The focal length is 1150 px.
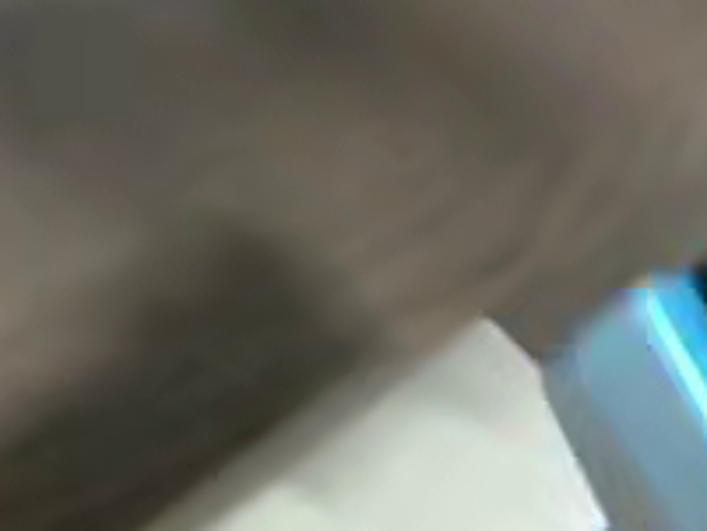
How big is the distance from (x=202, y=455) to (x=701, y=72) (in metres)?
0.382

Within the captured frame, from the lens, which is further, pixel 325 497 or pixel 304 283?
pixel 304 283

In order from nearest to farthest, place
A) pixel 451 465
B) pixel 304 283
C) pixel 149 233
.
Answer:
1. pixel 451 465
2. pixel 149 233
3. pixel 304 283

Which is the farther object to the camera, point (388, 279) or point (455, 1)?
point (455, 1)

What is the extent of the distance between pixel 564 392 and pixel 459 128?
1.324 feet

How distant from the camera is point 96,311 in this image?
1.414ft

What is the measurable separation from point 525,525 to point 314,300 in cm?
15.4

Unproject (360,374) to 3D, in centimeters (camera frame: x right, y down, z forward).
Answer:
(0.1, 4.6, 48.6)

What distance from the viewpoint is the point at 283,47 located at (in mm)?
522

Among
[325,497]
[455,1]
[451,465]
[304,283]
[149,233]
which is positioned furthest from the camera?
[455,1]

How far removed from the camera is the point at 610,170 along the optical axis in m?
0.606

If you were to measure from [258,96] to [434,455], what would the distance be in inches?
8.10

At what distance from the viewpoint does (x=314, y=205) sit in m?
0.502

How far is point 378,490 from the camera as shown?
0.346 metres

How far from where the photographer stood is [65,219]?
43.6 cm

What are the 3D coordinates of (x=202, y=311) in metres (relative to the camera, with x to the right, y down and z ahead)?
(-0.061, 0.018, 0.456)

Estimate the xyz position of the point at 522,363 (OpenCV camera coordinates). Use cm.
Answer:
(5.4, 3.3, 39.6)

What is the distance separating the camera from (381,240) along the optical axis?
1.690 ft

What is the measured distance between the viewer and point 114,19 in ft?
1.567

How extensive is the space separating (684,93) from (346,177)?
0.232 meters

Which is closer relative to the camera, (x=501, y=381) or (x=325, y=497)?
(x=325, y=497)

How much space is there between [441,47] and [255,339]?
190 millimetres

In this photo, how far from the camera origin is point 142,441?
0.424m
